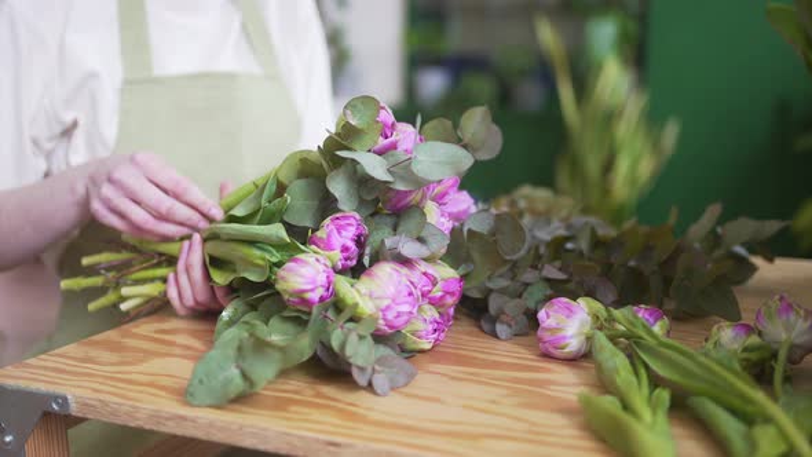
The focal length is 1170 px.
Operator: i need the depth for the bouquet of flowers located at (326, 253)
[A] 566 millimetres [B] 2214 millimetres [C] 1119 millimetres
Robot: C
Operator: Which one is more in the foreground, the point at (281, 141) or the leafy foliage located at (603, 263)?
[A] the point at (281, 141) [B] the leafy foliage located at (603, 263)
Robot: B
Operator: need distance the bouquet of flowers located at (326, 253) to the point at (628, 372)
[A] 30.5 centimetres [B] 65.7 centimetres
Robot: A
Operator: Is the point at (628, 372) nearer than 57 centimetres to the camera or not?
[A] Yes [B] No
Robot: B
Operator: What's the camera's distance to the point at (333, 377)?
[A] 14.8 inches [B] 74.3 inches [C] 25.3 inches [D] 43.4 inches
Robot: D
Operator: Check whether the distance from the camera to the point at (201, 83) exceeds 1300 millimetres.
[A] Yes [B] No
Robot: A
